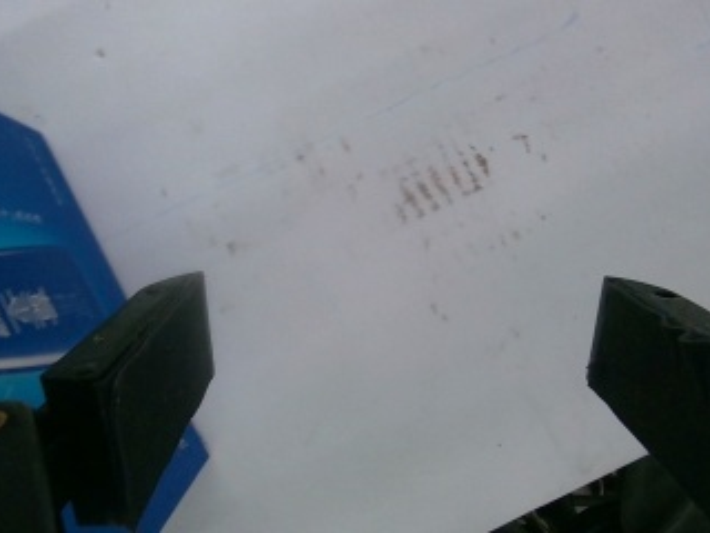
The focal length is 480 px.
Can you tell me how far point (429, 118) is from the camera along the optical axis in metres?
0.33

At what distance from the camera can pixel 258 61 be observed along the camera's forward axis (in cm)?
32.5

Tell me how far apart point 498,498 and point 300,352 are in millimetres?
174

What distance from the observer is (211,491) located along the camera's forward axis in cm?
32.9

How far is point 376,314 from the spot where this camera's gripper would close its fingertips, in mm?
220

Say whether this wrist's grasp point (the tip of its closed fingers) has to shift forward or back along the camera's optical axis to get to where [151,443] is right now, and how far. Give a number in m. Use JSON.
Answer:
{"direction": "back", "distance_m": 0.038}

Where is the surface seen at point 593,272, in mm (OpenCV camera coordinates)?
(168, 4, 340)

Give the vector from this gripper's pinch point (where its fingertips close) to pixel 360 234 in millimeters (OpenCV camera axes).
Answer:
(-5, -30, 217)

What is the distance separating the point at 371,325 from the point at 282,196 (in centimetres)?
10.7

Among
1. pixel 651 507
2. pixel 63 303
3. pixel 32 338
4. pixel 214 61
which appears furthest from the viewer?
pixel 651 507

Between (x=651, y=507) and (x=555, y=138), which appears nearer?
(x=555, y=138)

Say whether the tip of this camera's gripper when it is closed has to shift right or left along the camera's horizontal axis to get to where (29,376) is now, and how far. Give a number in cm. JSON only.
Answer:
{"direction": "left", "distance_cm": 14.3}

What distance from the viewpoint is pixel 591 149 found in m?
0.34

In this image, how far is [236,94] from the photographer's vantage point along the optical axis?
324mm

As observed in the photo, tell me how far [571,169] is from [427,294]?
0.438 ft

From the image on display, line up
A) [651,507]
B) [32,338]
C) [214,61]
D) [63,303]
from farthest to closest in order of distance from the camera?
[651,507] → [214,61] → [63,303] → [32,338]

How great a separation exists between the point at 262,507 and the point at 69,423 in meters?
0.30

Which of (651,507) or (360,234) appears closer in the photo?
(360,234)

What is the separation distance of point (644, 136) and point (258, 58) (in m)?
0.27

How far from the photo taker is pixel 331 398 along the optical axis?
33.2 cm

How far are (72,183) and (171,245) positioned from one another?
7.8cm

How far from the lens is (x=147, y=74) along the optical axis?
32.1 cm

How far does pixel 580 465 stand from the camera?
0.34 m

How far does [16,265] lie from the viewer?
0.22m

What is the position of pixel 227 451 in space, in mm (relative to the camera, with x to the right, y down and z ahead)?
(-88, 127, 329)

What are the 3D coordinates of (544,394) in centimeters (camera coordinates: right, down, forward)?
(13.4, 9.0, 34.0)
